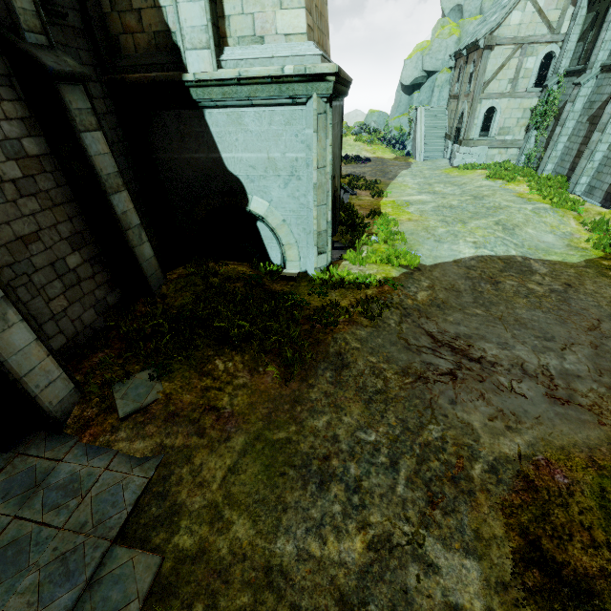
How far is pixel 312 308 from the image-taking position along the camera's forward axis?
7.55m

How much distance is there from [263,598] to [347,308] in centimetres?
519

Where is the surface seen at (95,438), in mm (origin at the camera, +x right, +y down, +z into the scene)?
(-3537, 2248, 5156)

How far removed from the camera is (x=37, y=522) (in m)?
4.17

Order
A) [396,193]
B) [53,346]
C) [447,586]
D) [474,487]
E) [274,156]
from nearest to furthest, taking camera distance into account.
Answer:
[447,586] → [474,487] → [53,346] → [274,156] → [396,193]

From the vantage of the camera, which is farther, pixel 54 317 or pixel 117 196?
pixel 117 196

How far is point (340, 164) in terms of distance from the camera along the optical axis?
11.4m

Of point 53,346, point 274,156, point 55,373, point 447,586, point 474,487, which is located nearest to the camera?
point 447,586

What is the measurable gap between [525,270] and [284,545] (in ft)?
33.0

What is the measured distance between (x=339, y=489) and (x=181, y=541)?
2226mm

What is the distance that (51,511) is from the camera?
168 inches

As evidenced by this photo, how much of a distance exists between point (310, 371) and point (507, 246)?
881cm

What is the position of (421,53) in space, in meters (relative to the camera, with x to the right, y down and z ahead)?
(12.26, -26.58, 32.28)

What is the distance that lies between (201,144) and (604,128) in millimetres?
18247

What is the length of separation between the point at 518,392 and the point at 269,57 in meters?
8.31

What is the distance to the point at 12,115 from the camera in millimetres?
5246

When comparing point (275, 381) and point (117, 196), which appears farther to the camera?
point (117, 196)

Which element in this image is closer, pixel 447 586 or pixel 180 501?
pixel 447 586

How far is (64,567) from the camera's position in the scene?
3725 mm

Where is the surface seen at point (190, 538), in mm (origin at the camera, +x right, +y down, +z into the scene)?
(-1537, 3119, 4082)

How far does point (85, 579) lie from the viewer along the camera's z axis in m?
3.62

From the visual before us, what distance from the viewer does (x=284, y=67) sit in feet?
20.5

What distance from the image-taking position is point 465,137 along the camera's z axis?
2209 cm
